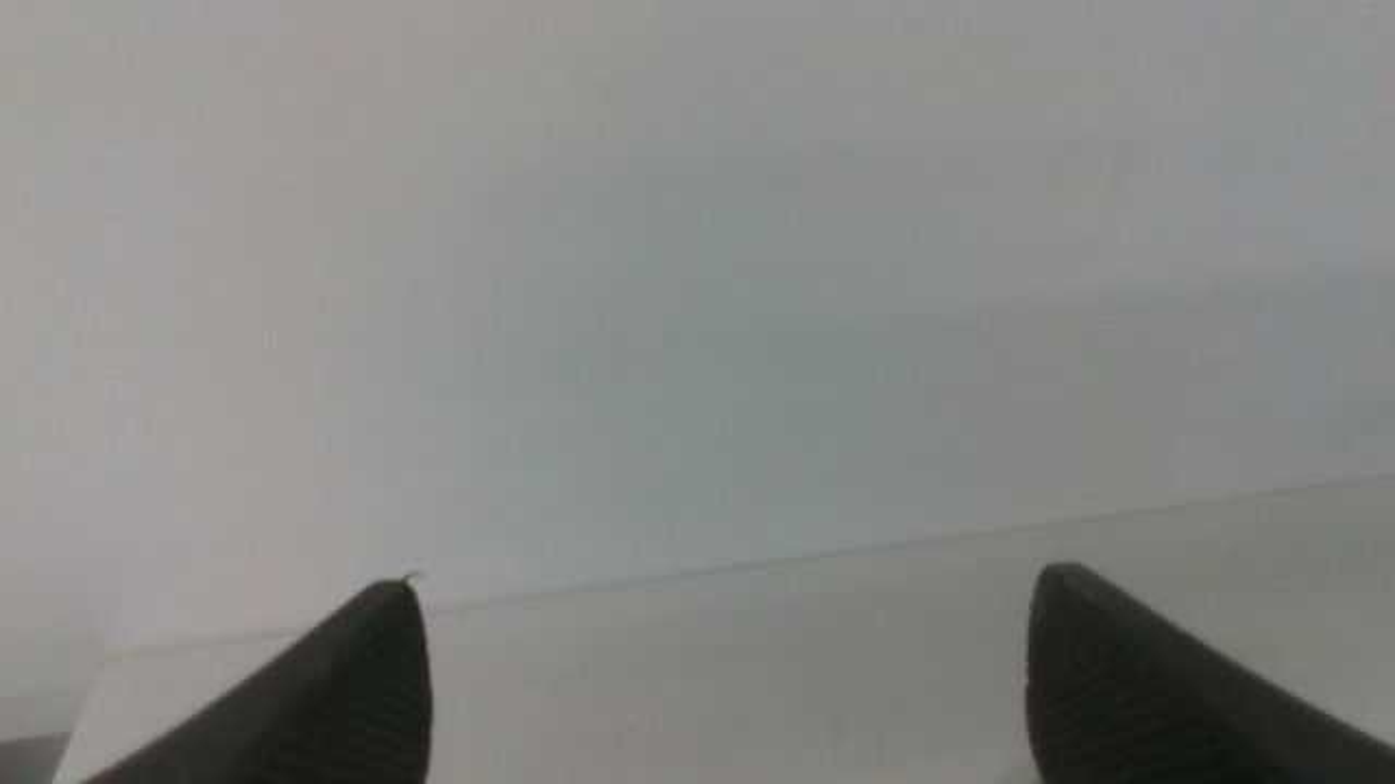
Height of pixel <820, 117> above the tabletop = 0.300 metres
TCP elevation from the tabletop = 0.337 metres
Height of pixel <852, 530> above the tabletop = 0.026 metres
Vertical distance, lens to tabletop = 0.420 metres
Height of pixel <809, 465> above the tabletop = 0.083 metres
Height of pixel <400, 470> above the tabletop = 0.113 metres
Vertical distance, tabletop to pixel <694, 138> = 0.292 metres
